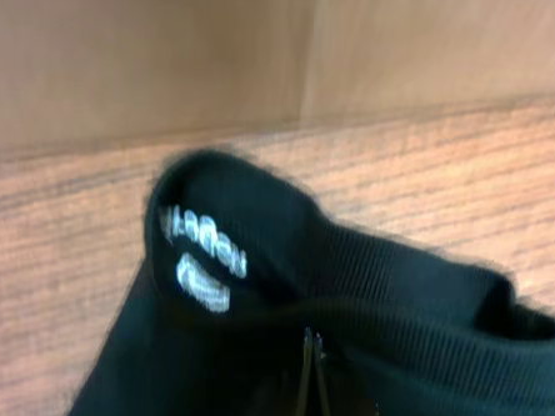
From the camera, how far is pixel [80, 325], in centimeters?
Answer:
about 13.2 centimeters
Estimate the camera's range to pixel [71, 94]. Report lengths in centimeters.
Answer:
about 11.6 centimeters
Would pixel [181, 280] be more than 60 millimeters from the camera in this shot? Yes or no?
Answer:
yes
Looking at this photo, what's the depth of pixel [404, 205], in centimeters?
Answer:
about 14.8 centimeters
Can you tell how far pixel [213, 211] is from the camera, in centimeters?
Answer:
about 14.0 centimeters
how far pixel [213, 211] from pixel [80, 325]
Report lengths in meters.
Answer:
about 0.053 meters
